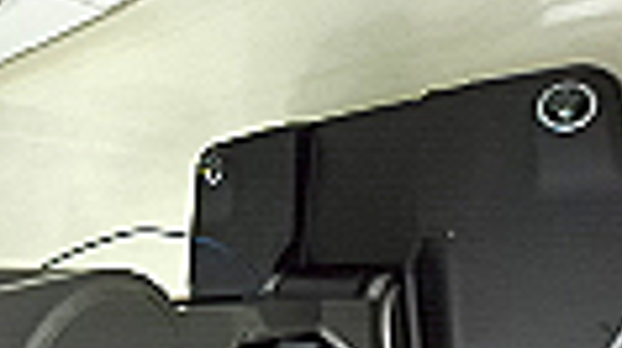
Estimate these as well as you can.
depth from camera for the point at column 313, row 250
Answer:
Around 73.2 centimeters
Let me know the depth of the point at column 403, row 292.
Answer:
Around 55.2 centimeters
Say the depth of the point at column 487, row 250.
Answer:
Around 55.7 centimeters
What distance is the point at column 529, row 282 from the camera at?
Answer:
Around 53.2 centimeters
